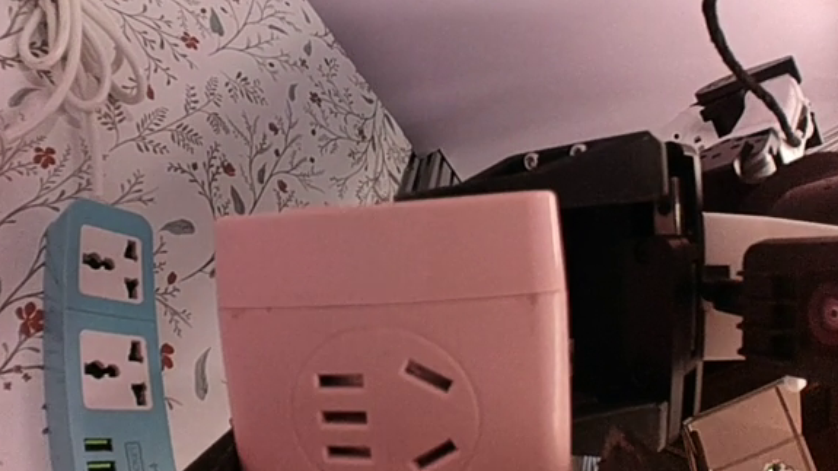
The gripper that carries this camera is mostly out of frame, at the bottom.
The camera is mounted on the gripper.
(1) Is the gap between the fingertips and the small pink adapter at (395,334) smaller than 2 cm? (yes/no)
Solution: no
